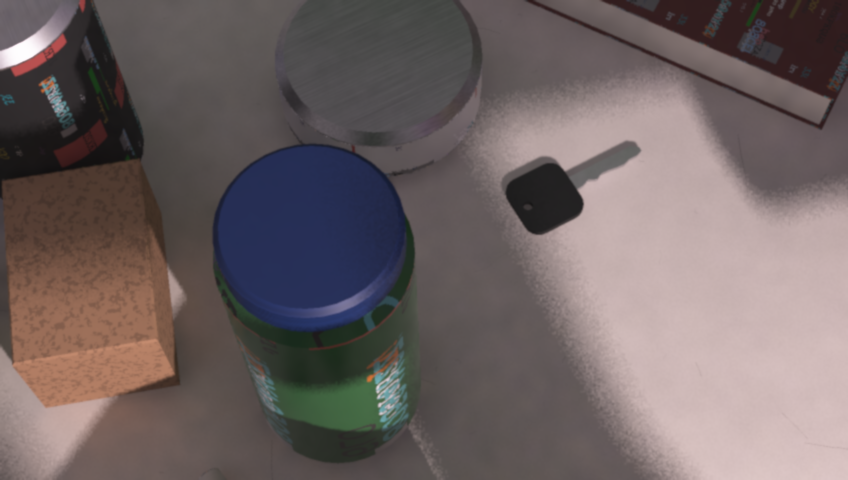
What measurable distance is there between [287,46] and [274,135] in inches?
1.65

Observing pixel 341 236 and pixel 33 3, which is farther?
pixel 33 3

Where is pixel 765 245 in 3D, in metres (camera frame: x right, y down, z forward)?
(0.138, 0.002, 0.576)

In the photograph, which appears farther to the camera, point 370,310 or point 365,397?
point 365,397

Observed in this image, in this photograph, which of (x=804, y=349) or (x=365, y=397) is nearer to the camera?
(x=365, y=397)

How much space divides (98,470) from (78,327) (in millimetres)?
62

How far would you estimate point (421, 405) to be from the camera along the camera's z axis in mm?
549

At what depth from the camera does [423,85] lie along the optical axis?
569 millimetres

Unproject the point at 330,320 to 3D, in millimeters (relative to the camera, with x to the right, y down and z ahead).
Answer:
(-27, 23, 413)

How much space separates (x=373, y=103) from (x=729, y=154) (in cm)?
15.2

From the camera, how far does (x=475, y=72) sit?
57.4 centimetres

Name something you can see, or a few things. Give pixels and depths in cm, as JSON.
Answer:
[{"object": "can", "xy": [381, 78], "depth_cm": 57.1}, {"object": "box", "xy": [88, 284], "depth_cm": 51.9}]

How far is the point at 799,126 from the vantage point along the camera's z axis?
0.599m

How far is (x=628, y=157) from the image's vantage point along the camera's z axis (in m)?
0.591

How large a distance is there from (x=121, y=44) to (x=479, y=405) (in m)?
0.226

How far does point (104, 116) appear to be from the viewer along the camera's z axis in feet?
1.768

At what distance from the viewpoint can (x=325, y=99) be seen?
0.567 meters

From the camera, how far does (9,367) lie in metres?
0.557
